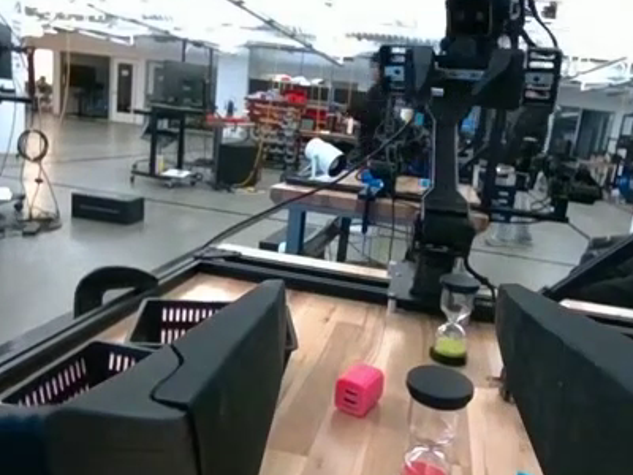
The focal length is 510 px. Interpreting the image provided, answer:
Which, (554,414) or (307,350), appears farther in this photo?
(307,350)

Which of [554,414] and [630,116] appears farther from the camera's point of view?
[630,116]

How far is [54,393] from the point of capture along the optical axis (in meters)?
0.41

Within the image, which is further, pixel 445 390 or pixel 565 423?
pixel 445 390

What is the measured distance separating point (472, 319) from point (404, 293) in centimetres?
10.4

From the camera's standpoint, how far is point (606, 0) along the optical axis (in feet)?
12.19

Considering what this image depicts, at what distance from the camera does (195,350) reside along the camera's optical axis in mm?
75

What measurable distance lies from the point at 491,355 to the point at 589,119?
415.7cm

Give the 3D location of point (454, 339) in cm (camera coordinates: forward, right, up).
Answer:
(62.5, 17.1, -12.5)

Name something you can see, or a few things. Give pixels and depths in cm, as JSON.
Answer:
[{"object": "pink block", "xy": [358, 388], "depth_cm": 47.2}]

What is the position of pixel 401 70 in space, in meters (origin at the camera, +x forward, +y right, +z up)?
(0.523, 0.088, 0.173)

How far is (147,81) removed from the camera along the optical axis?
187.70 inches

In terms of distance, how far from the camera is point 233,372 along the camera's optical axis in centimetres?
7.3

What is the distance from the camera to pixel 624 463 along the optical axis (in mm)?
64

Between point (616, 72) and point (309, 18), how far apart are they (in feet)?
8.45

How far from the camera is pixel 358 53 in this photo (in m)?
4.45

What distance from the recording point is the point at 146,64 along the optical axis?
185.90 inches

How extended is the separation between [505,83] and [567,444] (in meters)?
0.45
